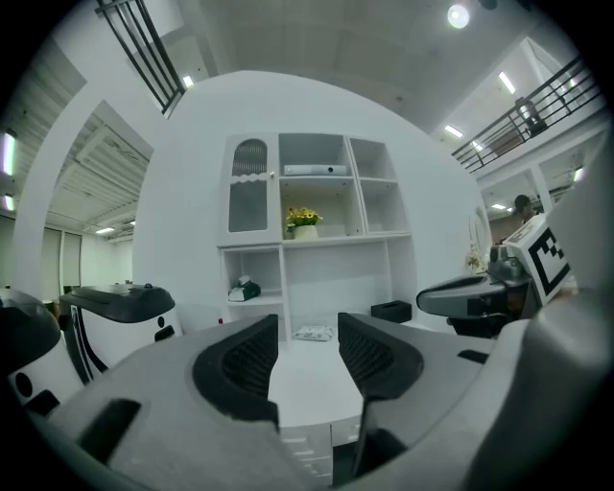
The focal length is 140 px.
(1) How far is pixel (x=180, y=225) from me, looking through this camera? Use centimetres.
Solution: 82.1 centimetres.
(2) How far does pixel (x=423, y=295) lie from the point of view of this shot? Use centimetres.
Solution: 14.8 centimetres.
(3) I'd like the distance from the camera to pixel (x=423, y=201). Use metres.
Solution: 0.789 metres.
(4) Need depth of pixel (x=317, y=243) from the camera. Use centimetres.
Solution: 70.3 centimetres.
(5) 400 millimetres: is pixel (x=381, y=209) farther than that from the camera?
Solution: Yes.
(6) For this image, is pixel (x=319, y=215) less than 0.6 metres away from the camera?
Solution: No.
